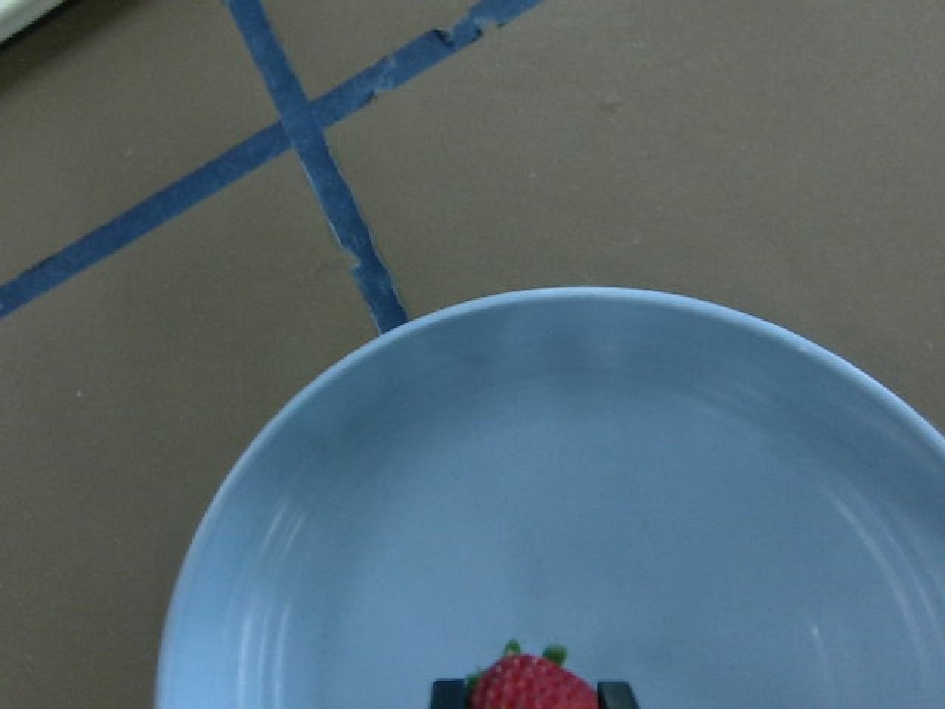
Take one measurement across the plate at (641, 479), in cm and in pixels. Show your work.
True span ≈ 8.7 cm
Edges: (550, 290), (550, 641)
Span in the image = 641 − 290 = 351 px
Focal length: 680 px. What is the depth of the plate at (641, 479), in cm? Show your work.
Distance from the camera = focal length × true span / span in the image = 680 × 8.7 / 351 = 16.9 cm
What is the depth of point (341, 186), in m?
0.197
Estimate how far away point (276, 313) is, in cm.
19.6
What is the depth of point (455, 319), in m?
0.158
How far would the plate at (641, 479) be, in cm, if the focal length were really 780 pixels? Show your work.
Distance from the camera = focal length × true span / span in the image = 780 × 8.7 / 351 = 19.3 cm
